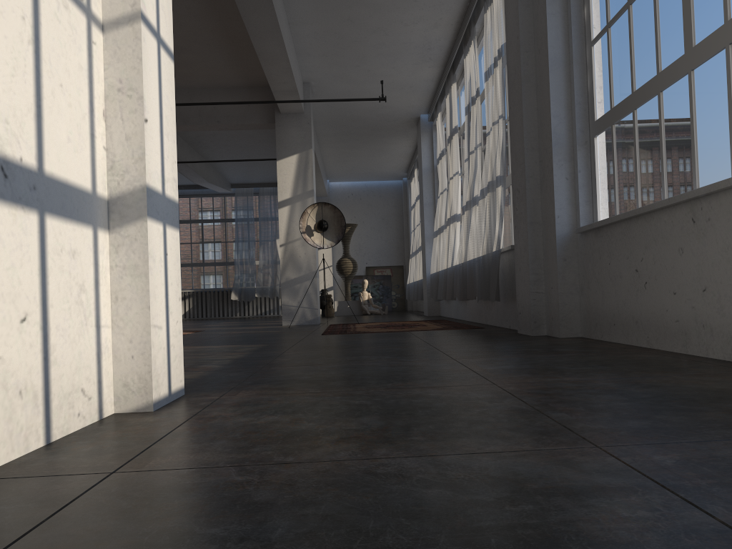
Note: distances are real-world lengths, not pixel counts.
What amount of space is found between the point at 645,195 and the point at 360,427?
10.1ft

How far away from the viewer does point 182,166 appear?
1400 centimetres

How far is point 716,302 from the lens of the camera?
3149 millimetres

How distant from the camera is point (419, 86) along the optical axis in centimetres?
1077

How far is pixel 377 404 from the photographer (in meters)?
2.19

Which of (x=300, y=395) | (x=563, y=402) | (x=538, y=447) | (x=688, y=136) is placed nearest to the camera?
(x=538, y=447)

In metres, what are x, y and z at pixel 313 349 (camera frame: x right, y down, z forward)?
(-0.60, 0.47, 4.81)

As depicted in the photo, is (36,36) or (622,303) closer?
(36,36)

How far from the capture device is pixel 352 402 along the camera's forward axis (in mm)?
2260

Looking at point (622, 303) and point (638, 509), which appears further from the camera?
point (622, 303)

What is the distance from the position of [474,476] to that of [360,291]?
17822 millimetres

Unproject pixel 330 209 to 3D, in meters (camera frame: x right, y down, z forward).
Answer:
(-0.98, -1.23, 9.92)

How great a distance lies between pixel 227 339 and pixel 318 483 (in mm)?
5804

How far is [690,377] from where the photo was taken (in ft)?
8.33

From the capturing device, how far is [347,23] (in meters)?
8.23

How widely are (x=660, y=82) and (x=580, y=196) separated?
4.22 feet

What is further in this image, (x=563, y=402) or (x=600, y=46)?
(x=600, y=46)

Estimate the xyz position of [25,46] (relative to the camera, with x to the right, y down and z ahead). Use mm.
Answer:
(-987, -650, 1699)

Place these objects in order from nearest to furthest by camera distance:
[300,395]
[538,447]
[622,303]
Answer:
[538,447]
[300,395]
[622,303]

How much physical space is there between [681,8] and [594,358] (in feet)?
6.72

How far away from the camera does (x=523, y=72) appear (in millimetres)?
5473

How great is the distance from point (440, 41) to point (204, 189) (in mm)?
11693

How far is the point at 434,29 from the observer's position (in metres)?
8.53
